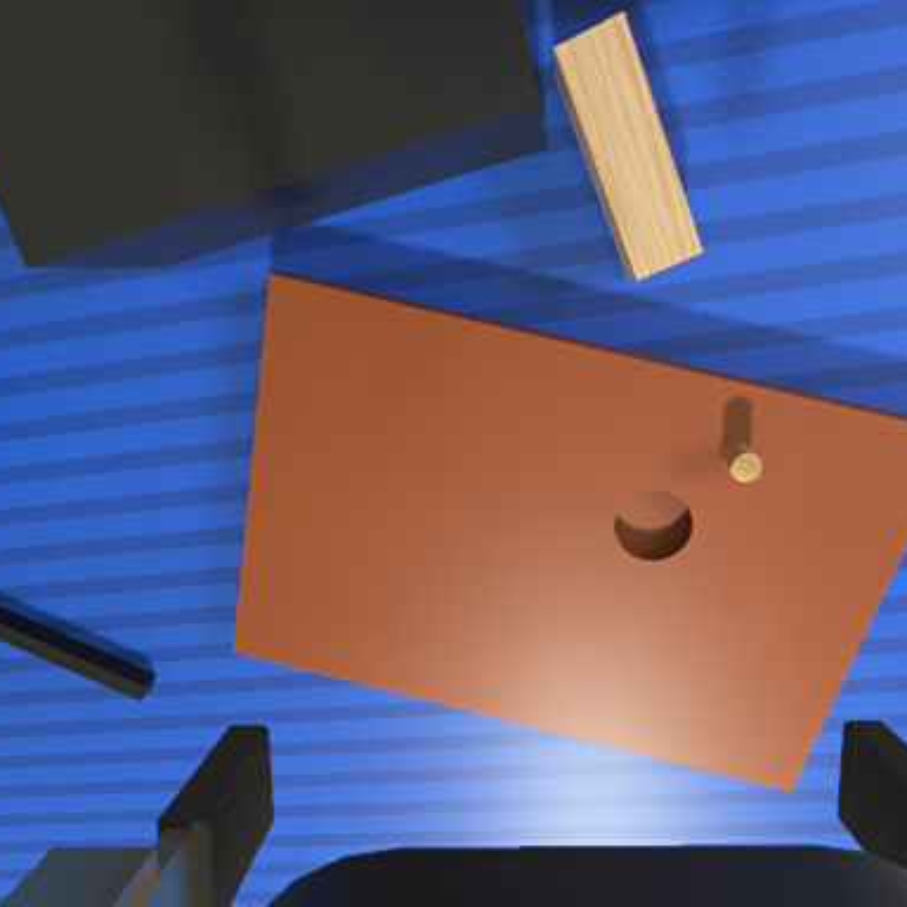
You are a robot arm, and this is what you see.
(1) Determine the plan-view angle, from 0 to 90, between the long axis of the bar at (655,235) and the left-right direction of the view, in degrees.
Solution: Around 65 deg.
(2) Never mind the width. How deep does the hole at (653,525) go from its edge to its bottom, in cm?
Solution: Around 0.7 centimetres.
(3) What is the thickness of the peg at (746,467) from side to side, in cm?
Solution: Around 0.9 centimetres.
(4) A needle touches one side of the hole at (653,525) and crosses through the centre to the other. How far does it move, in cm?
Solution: Around 2.6 centimetres.
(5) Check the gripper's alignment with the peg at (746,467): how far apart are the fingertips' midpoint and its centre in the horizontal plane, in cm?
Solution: Around 6.4 centimetres.
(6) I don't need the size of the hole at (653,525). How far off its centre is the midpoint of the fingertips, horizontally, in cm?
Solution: Around 3.2 centimetres.
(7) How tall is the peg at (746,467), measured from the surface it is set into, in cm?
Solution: Around 1.2 centimetres.
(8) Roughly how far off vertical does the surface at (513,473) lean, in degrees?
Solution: Around 90 deg.
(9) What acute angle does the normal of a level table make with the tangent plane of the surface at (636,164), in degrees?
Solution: Around 90 deg.
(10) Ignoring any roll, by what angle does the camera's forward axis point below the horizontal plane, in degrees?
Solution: Around 70 deg.
